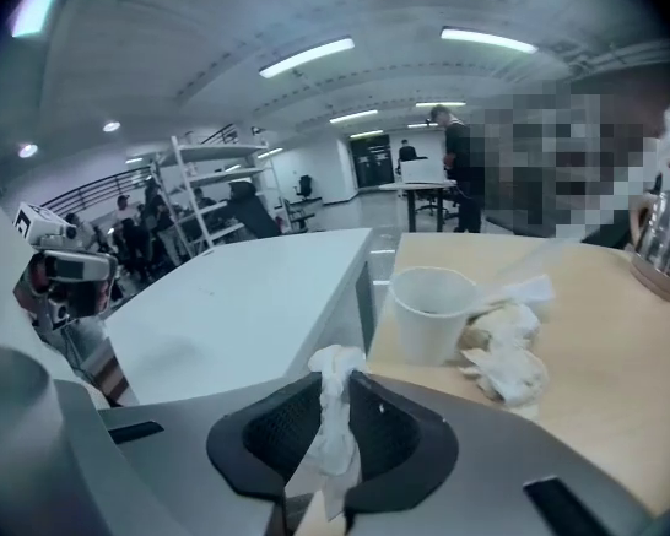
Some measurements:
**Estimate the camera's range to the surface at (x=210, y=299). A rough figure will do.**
It's roughly 36 centimeters from the lens.

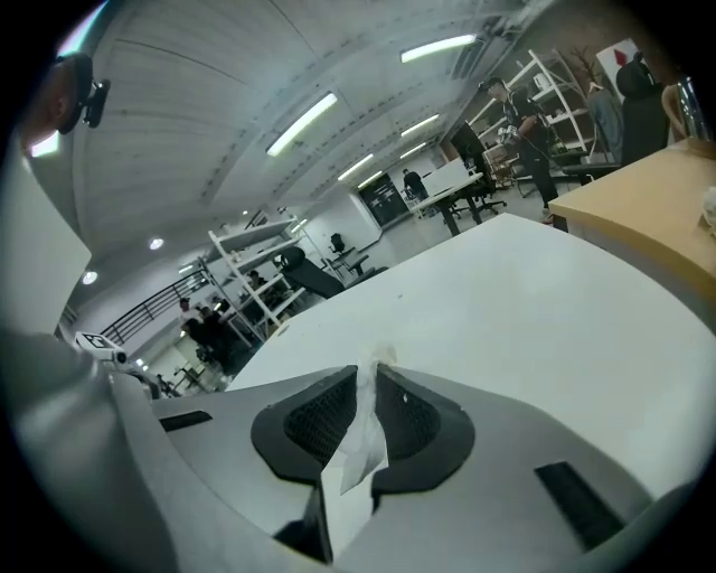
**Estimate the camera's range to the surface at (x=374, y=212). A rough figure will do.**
It's roughly 622 centimeters from the lens.

